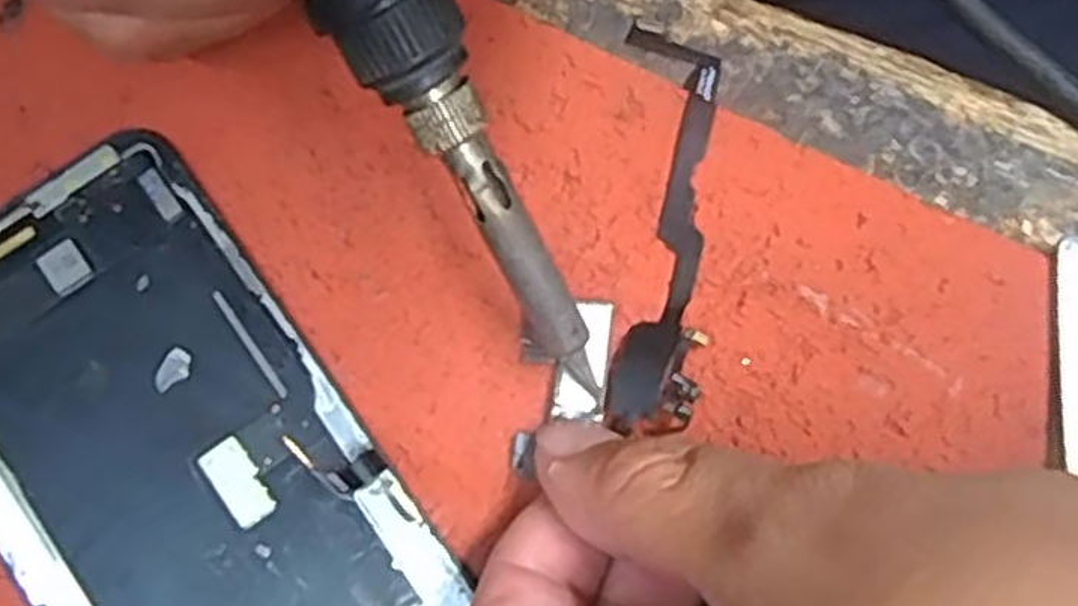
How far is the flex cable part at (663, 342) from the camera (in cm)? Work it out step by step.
Endpoints: (674, 41), (650, 434)
True size ≈ 7.5 cm
Size in the image = √((674 − 650)² + (434 − 41)²) = 394 px
Focal length ≈ 1040 px
Depth = focal length × true size ÷ size in the image = 1040 × 7.5 ÷ 394 = 19.8 cm
